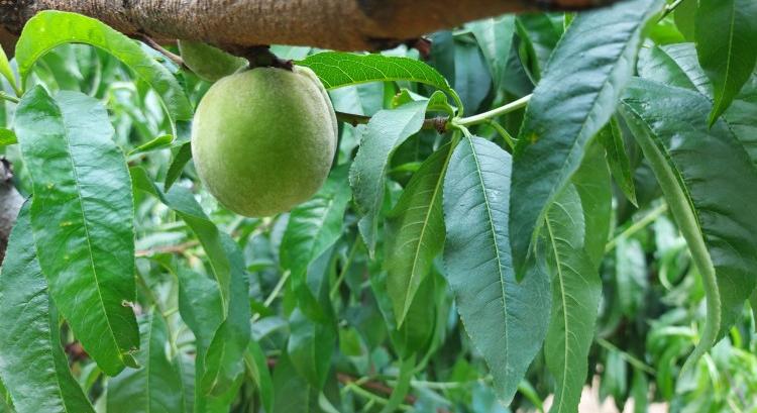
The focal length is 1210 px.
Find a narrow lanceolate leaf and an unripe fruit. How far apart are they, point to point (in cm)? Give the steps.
Narrow lanceolate leaf: at (82, 219), depth ≈ 37.4 cm
Unripe fruit: at (264, 139), depth ≈ 40.1 cm
Gap across the image ≈ 6.0 cm
Depth gap = 40.1 − 37.4 = 2.7 cm
Distance = √(gap across the image² + depth gap²) = √(6.0² + 2.7²) = 6.6 cm
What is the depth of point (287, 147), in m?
0.403
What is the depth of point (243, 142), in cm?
40.3
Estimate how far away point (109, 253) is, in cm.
37.3
